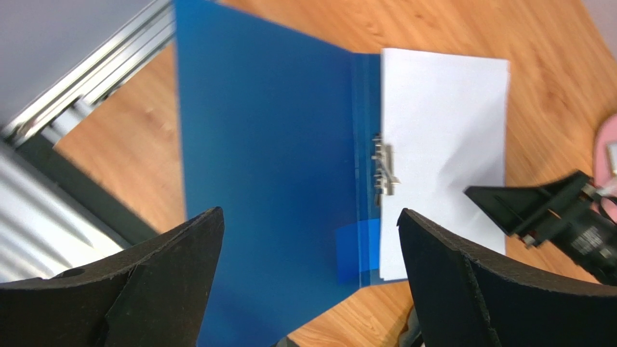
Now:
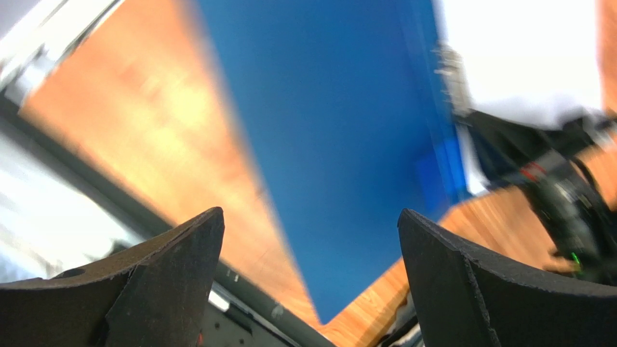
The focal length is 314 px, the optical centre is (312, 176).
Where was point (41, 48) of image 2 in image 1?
[77, 99]
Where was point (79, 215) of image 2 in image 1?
[94, 247]
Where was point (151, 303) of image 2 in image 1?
on the gripper
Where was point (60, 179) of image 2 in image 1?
[81, 213]
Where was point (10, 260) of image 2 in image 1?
hidden
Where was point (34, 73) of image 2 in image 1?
[67, 121]
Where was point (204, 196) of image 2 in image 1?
hidden
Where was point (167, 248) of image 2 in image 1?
on the gripper
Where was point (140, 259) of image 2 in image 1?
on the gripper
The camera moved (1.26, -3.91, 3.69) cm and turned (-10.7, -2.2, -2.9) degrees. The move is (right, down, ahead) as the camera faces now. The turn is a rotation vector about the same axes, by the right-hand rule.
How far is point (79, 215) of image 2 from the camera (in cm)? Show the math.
Match in image 1: (94, 247)
Lens distortion: small
With the camera's turn undone = (94, 247) rotated by (10.7, 2.2, 2.9) degrees = (114, 176)
Disparity in y = 176 − 215 = -39 px
Pixels from centre = 176 − 176 = 0 px
Depth = (focal length × move down − pixels from centre × move ahead) ÷ disparity = (314 × (-3.91) − 0 × 3.69) ÷ (-39) = (-1227.74 − 0) ÷ (-39) = -1227.74 ÷ (-39) = 31.5 cm
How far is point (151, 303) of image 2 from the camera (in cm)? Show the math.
Match in image 1: it moves with the camera, so can't triangulate
Depth by eye ≈ 8.2 cm
